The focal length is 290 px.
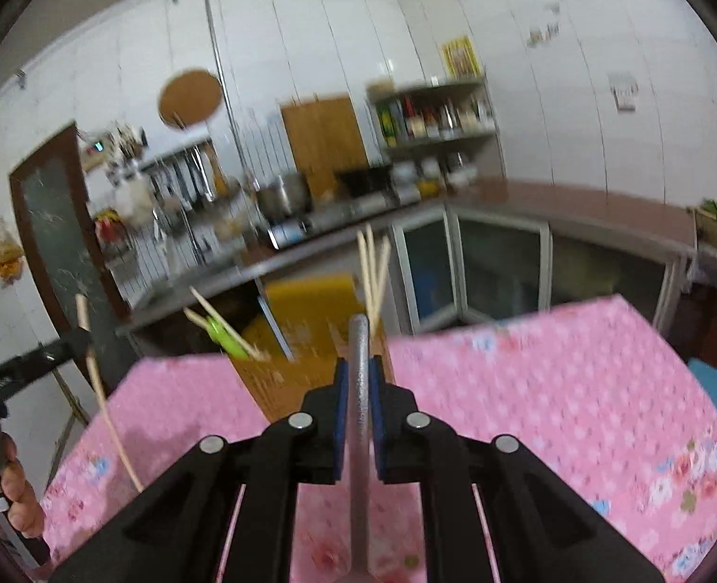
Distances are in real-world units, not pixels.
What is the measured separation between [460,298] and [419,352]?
3.814 feet

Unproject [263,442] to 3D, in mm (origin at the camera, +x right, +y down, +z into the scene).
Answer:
(-26, 42, 70)

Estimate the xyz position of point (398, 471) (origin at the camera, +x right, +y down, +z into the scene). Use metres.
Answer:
(0.011, 0.049, 0.067)

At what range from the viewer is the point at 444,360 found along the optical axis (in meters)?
0.384

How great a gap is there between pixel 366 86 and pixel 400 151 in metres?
0.496

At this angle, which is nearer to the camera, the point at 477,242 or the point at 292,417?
the point at 292,417

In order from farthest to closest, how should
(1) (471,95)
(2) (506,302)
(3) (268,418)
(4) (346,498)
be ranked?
1. (1) (471,95)
2. (2) (506,302)
3. (3) (268,418)
4. (4) (346,498)

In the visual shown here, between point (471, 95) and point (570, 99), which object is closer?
point (570, 99)

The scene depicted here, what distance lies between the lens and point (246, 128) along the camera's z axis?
1.304 meters

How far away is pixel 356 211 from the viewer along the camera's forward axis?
118.4 cm

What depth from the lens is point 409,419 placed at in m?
0.080

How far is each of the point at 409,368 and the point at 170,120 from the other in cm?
161.9

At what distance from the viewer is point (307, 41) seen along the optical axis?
1.245m

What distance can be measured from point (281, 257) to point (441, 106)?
131.1 centimetres

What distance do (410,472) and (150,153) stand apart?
1702 millimetres

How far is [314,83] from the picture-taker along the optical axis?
136.9cm

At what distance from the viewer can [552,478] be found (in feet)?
0.159

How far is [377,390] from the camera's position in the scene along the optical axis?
98 millimetres

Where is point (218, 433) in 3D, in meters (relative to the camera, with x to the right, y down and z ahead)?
(-0.197, 0.200, 0.339)

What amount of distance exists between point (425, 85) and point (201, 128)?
4.027 feet

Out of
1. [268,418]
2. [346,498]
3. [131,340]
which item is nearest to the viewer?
[346,498]

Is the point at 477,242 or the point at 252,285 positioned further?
the point at 477,242

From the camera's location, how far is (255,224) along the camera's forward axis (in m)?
1.489
